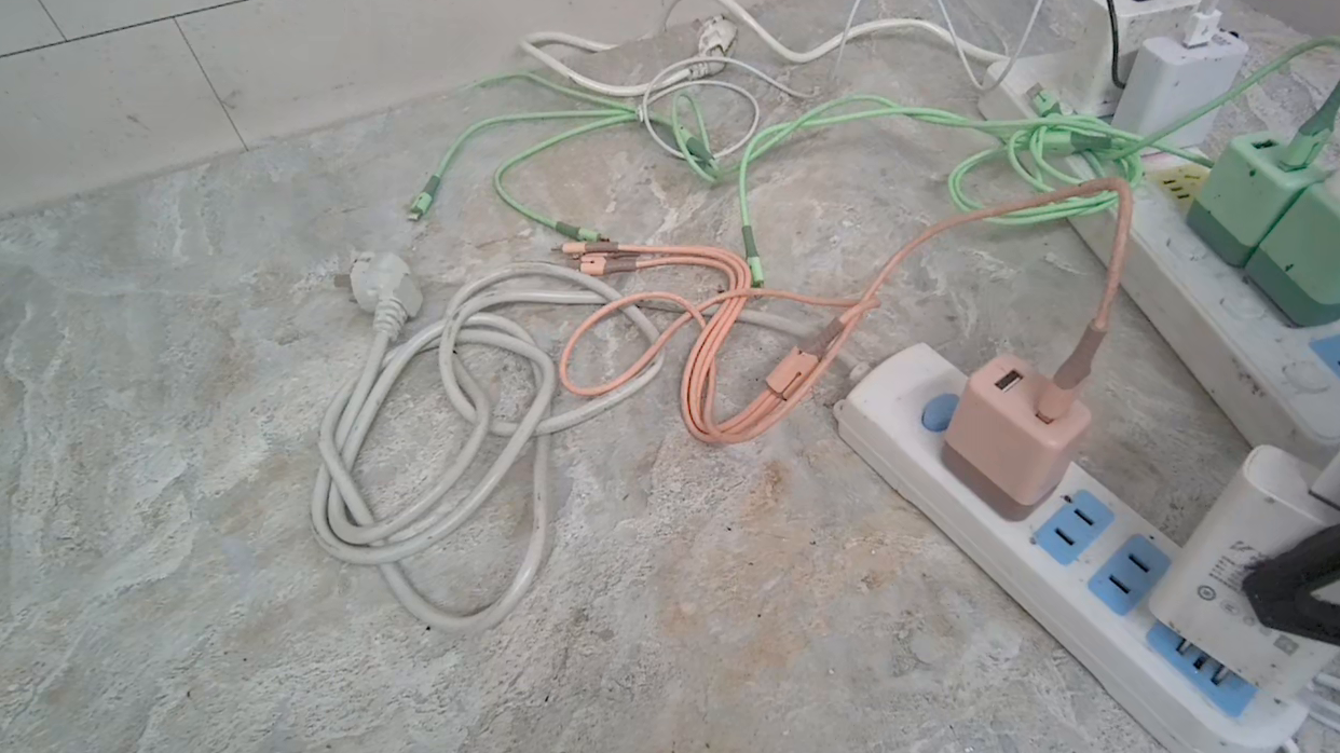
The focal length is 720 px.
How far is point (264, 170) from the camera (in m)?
0.47
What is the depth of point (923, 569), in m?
0.30
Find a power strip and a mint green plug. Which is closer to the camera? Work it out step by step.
Power strip: at (1084, 558), depth: about 26.9 cm
Mint green plug: at (1322, 257), depth: about 32.0 cm
Depths: 26.9 < 32.0
Closer to the camera: power strip
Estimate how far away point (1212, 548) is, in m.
0.23
